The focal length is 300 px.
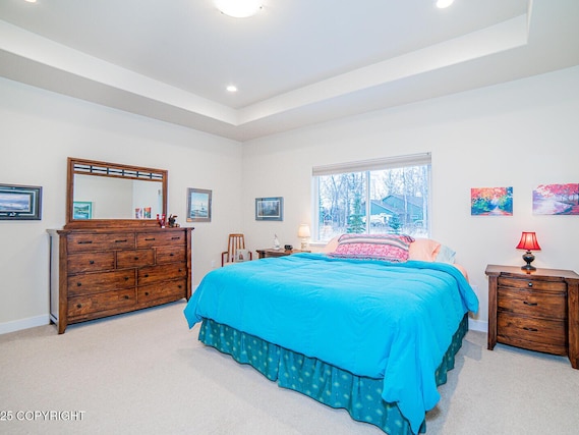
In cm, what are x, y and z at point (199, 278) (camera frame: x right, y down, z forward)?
(-147, 101, 499)

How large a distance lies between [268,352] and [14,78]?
149 inches

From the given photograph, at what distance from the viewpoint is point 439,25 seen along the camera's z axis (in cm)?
257

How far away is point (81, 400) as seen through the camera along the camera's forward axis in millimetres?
2016

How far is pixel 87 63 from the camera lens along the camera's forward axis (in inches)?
125

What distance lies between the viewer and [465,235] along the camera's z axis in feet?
10.8

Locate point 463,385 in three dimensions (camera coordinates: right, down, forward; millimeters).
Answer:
(1261, 1216, 2106)

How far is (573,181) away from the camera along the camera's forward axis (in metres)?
2.71

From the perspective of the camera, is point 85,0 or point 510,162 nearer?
point 85,0

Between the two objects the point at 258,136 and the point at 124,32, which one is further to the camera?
the point at 258,136

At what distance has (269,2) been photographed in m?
2.37

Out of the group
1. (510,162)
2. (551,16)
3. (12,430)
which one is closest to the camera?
(12,430)

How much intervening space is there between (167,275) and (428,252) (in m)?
3.34

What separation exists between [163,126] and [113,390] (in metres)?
3.57

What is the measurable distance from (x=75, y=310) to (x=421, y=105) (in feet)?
15.0

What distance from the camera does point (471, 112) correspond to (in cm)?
324

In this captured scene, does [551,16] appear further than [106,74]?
No

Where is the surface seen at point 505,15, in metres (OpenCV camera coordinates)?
(1.81, -1.68, 2.42)

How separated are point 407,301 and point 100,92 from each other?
12.7ft

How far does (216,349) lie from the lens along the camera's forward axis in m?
2.77

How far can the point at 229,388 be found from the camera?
7.03ft

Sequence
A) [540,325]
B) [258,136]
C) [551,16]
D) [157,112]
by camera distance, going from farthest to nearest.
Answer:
[258,136]
[157,112]
[540,325]
[551,16]

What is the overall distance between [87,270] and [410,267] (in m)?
3.43
